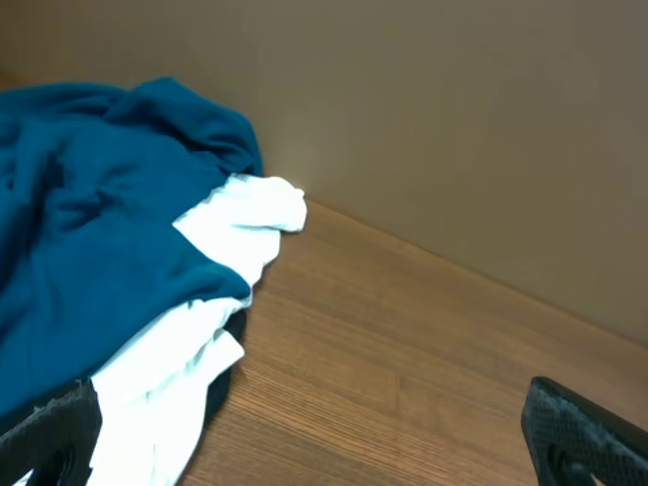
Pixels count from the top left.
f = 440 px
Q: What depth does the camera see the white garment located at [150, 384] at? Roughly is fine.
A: about 254 millimetres
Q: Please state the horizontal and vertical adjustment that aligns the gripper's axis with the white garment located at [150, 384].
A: 96 millimetres left, 113 millimetres down
